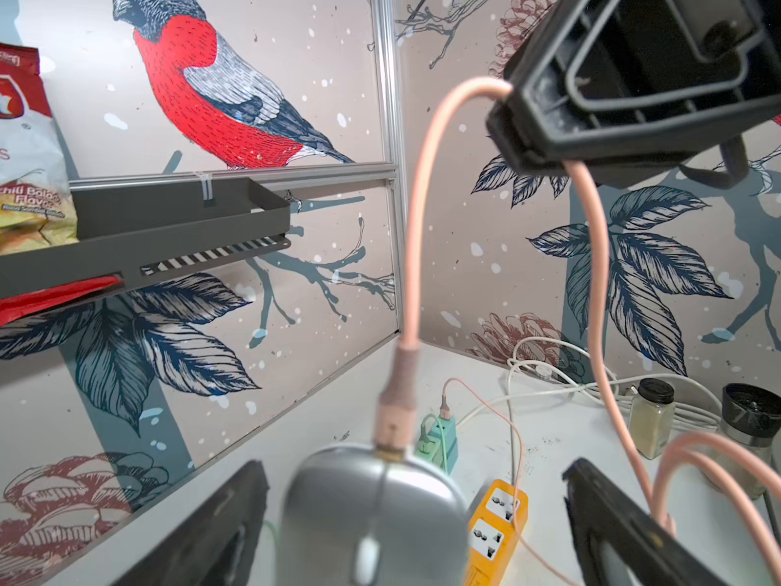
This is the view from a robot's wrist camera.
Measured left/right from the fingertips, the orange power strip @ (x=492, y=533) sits 9.1 centimetres right.
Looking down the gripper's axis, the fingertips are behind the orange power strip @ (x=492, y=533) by 15.8 centimetres.
